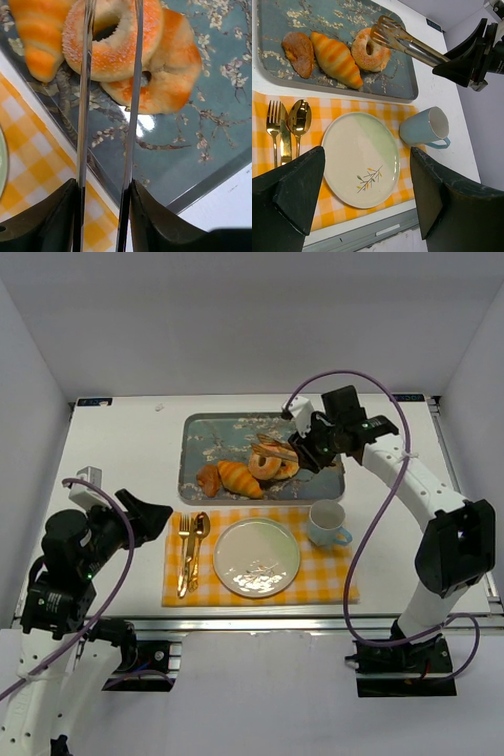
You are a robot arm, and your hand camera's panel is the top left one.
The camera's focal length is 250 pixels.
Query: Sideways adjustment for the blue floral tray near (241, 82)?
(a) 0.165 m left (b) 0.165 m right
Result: b
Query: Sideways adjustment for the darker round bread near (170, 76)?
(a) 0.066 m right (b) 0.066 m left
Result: a
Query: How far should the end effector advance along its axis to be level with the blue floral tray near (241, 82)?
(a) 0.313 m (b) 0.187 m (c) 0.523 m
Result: b
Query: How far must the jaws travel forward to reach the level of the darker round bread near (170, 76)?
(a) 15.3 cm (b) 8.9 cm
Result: a
